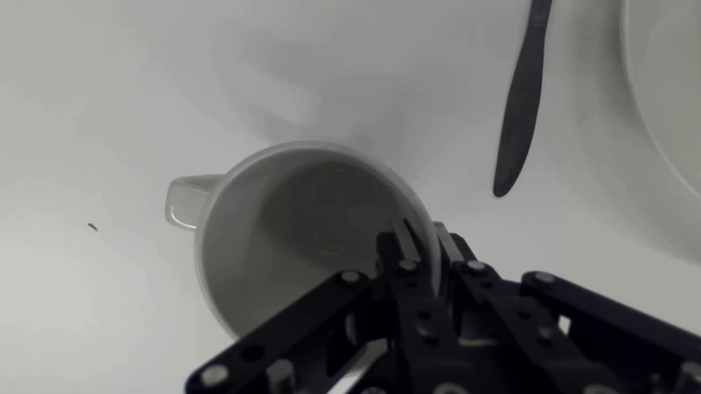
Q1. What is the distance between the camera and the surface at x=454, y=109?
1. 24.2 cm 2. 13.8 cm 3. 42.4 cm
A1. 1

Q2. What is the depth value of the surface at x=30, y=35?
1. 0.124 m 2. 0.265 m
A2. 2

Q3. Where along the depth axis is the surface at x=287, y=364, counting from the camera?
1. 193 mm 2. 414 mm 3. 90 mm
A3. 3

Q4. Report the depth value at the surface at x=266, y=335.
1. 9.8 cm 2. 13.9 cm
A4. 1

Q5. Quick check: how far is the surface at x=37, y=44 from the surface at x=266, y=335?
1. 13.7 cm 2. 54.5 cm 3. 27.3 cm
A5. 3

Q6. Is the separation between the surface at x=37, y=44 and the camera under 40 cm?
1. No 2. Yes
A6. 2

